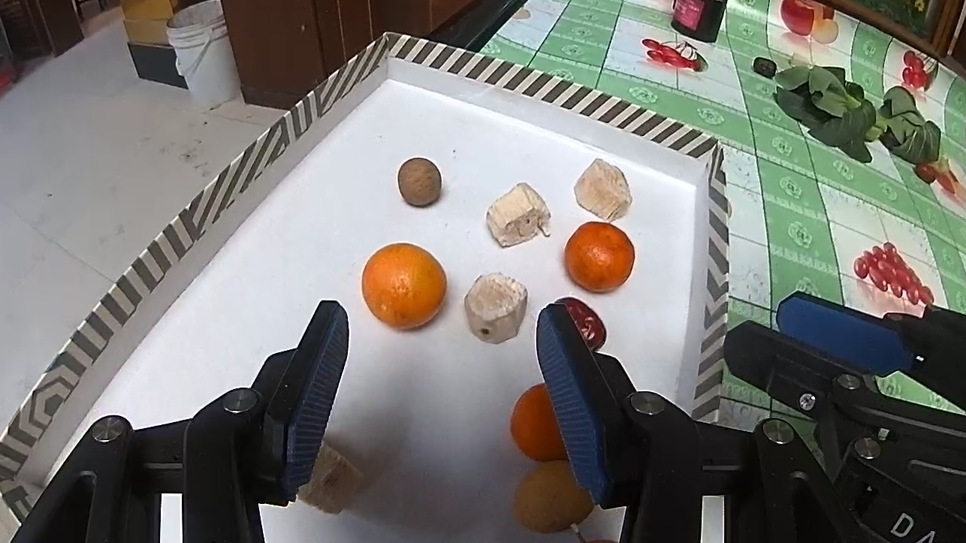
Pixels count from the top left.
### Would a gripper nudging the white bucket located at [203, 52] straight to the image's closest side edge push it left or right?
(A) left
(B) right
(A)

### Which would less easily pass through a narrow gap, the beige chunk or the white bucket located at [203, 52]?
(A) the white bucket
(B) the beige chunk
(A)

### With the gripper at the image centre, which of its sides is more likely to bump the white bucket located at [203, 52], left or right?
(A) left
(B) right
(A)

